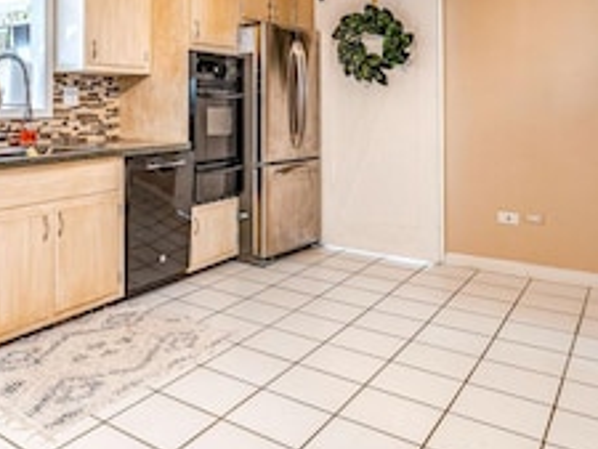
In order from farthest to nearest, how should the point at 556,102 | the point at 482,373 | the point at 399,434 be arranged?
the point at 556,102 > the point at 482,373 > the point at 399,434

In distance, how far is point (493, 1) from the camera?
15.4 ft

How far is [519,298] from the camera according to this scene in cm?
434

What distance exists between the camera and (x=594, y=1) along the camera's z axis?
14.7ft

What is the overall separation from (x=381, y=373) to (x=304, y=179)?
230 centimetres

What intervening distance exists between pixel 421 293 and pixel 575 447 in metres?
1.75

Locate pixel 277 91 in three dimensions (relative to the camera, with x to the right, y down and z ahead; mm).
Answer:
(-196, -986, 4580)

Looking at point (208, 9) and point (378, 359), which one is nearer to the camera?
point (378, 359)

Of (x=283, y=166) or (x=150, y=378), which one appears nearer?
(x=150, y=378)

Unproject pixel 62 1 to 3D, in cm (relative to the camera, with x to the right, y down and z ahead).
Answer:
(-149, -141, 355)

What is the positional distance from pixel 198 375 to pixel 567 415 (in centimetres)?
140

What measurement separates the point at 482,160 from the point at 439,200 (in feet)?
1.33

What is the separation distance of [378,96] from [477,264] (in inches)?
55.0

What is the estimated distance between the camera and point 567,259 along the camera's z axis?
4.77 m

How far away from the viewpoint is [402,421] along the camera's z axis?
2.63 metres

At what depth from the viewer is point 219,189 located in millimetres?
4348

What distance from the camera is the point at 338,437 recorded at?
2.45 metres

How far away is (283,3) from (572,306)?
2.90 meters

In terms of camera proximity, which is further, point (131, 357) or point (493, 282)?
point (493, 282)

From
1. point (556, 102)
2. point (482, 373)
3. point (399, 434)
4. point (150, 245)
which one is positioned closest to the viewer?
point (399, 434)

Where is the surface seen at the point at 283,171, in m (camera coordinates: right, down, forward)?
(-0.17, -0.42, 4.77)

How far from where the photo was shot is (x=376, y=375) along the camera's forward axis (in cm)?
299

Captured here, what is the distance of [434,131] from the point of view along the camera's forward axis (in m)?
4.98
